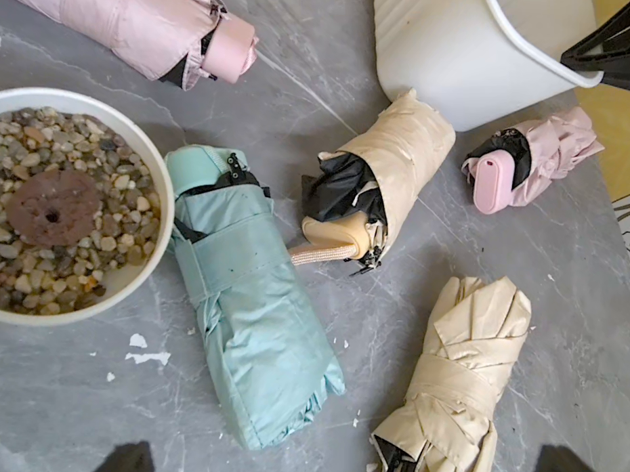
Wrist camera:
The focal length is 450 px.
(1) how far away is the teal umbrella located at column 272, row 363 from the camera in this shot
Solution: around 24.4cm
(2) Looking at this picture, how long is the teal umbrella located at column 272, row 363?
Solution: around 15.7cm
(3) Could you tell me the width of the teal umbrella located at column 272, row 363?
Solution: around 5.9cm
